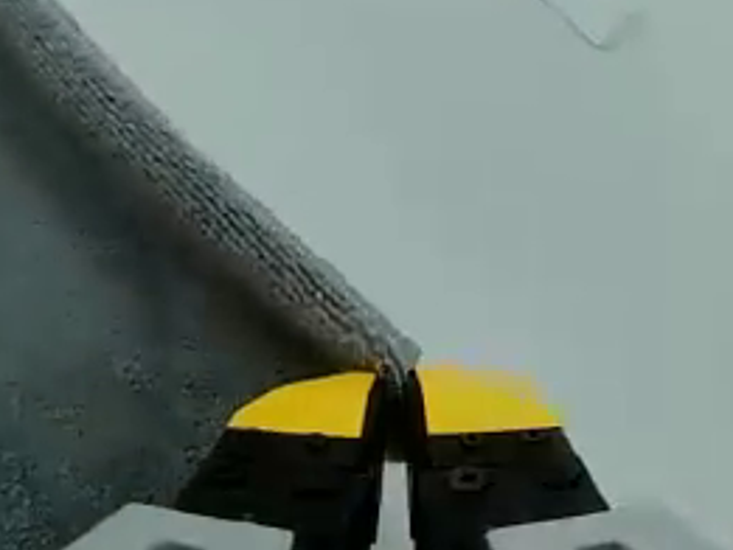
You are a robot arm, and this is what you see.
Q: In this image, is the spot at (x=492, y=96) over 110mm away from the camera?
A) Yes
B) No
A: A) Yes
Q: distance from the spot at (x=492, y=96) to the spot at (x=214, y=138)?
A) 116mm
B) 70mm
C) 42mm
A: A) 116mm
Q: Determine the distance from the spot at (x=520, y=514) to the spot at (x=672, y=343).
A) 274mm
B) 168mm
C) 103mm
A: B) 168mm
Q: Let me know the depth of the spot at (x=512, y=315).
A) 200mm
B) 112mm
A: A) 200mm
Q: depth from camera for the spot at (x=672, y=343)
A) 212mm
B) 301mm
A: A) 212mm
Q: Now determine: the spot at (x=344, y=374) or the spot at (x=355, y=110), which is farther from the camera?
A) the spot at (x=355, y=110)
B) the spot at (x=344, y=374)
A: A) the spot at (x=355, y=110)
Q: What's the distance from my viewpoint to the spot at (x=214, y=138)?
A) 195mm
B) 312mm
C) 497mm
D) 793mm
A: A) 195mm
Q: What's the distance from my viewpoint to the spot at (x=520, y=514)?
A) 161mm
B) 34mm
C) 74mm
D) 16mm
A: C) 74mm
